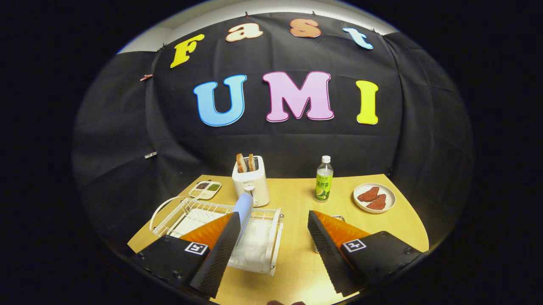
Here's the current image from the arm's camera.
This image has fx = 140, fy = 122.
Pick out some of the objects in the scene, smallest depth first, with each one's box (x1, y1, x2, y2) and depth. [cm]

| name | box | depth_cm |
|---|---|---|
| white wire dish rack | [149, 197, 283, 276] | 31.2 |
| red meat slice | [366, 194, 386, 210] | 40.9 |
| white toaster | [232, 155, 270, 207] | 46.4 |
| green plastic bottle | [314, 155, 333, 202] | 46.6 |
| red meat slice | [357, 187, 379, 202] | 47.3 |
| bread slice | [236, 153, 248, 173] | 51.7 |
| white divided plate | [353, 183, 396, 214] | 53.1 |
| yellow letter I | [356, 80, 378, 125] | 56.8 |
| white divided plate | [189, 181, 221, 200] | 58.9 |
| pink letter M | [263, 71, 334, 122] | 59.9 |
| blue letter U | [193, 75, 247, 127] | 66.2 |

